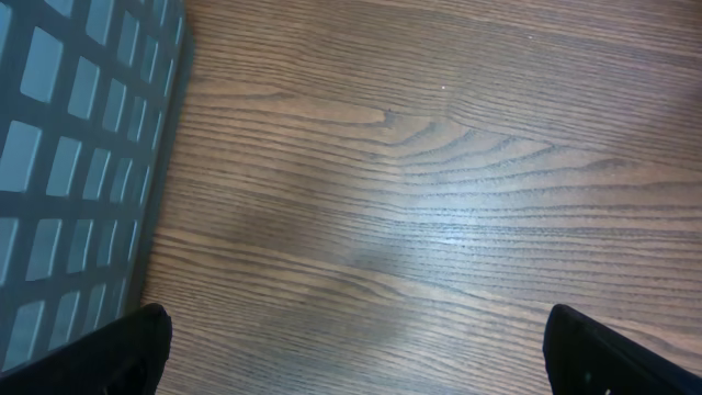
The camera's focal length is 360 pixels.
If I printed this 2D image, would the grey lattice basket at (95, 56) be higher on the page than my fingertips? yes
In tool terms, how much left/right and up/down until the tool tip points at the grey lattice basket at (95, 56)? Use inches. 4.7 to the left / 2.3 up
